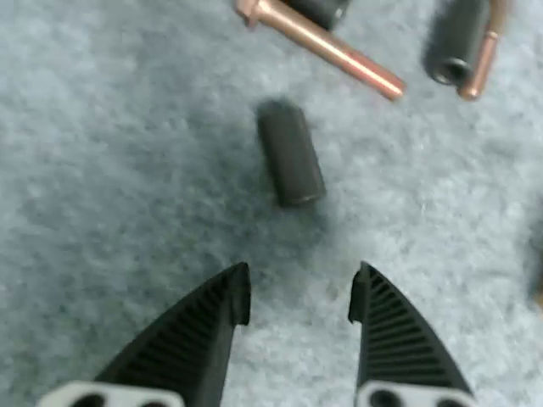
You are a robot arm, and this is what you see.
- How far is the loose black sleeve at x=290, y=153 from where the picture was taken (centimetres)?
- 13.5 centimetres.
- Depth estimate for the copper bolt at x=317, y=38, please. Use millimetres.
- 146 millimetres.
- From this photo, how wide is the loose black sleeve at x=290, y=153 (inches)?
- 0.7 inches.
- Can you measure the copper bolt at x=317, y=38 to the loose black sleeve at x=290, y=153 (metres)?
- 0.047 metres.
